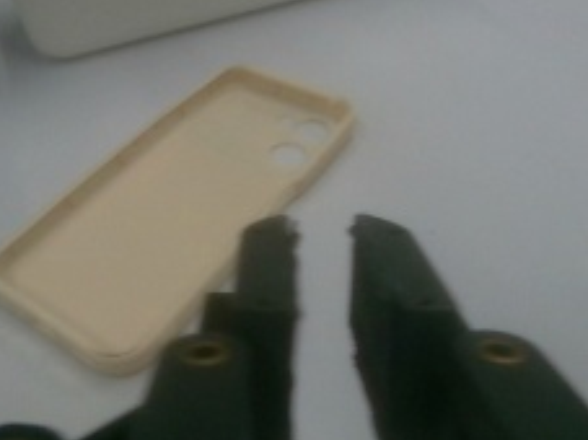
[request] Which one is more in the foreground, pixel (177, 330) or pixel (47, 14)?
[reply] pixel (177, 330)
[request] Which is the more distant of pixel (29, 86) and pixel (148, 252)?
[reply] pixel (29, 86)
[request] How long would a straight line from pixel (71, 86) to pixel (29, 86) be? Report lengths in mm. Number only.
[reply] 23
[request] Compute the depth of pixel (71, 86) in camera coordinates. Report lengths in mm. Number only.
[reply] 304
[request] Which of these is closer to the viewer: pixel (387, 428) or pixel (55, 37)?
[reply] pixel (387, 428)
